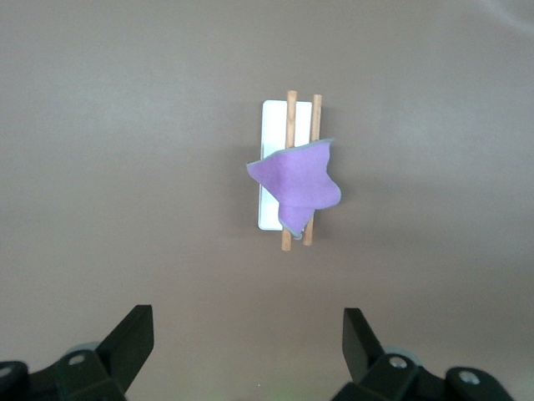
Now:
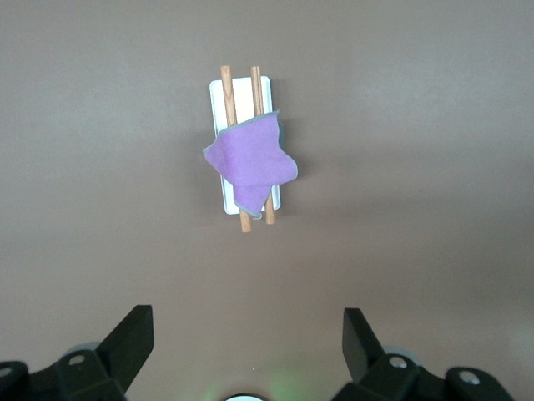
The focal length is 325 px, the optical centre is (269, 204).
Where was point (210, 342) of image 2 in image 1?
[222, 352]
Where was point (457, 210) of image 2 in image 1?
[477, 253]
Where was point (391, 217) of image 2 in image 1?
[415, 252]
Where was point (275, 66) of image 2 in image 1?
[328, 94]
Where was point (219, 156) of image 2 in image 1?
[270, 174]
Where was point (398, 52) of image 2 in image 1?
[443, 98]
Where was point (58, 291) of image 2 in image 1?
[80, 283]
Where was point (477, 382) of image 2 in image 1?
on the gripper
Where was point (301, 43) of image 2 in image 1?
[355, 76]
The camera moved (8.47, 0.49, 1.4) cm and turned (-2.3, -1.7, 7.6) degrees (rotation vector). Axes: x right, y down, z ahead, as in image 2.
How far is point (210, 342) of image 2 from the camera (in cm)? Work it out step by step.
Match in image 1: (222, 352)
Lens distortion: small
Without the rotation = (222, 352) rotated by (2.3, 1.7, -7.6) degrees = (251, 340)
Shift in x = 251 - 210 = 41 px
Pixels from centre = 251 - 269 = -18 px
Depth = (focal length * move right - pixels from centre * move ahead) / shift = (325 * 8.47 - (-18) * 1.4) / 41 = (2752.75 - (-25.2)) / 41 = 2777.95 / 41 = 67.8 cm
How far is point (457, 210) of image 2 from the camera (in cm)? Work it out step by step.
Match in image 1: (477, 253)
Lens distortion: small
Without the rotation = (477, 253) rotated by (2.3, 1.7, -7.6) degrees = (494, 212)
Shift in x = 494 - 457 = 37 px
Pixels from centre = 494 - 269 = 225 px
Depth = (focal length * move right - pixels from centre * move ahead) / shift = (325 * 8.47 - 225 * 1.4) / 37 = (2752.75 - 315) / 37 = 2437.75 / 37 = 65.9 cm
